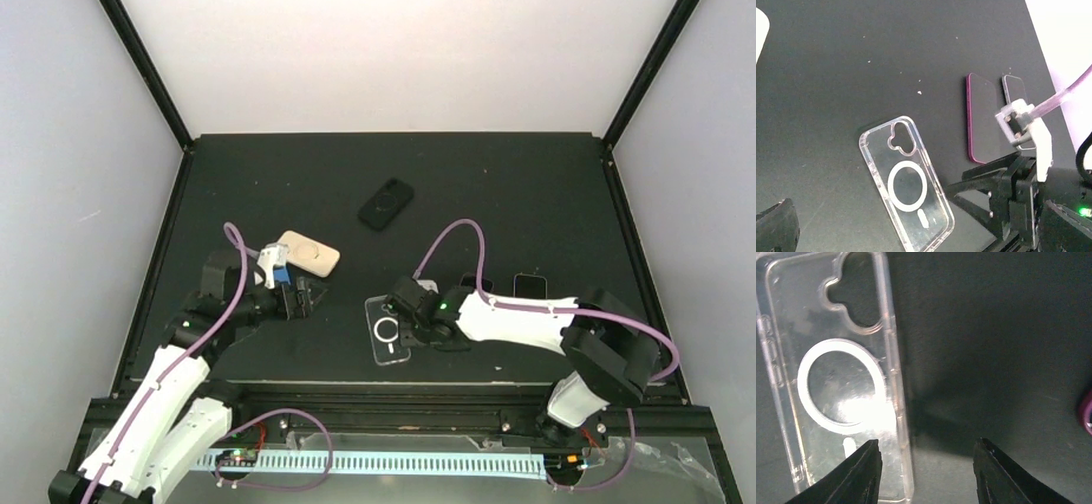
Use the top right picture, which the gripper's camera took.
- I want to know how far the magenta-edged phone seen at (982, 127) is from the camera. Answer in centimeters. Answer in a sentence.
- The magenta-edged phone seen at (982, 127) is at a depth of 42.7 cm.
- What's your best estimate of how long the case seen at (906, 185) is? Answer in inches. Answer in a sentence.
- The span of the case seen at (906, 185) along its longest direction is 6.1 in.
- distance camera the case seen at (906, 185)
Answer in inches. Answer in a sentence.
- Seen from the camera, the case seen at (906, 185) lies at a depth of 11.8 in.
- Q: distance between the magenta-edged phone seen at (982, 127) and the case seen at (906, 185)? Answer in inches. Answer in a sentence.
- The vector from the magenta-edged phone seen at (982, 127) to the case seen at (906, 185) has a length of 7.3 in.
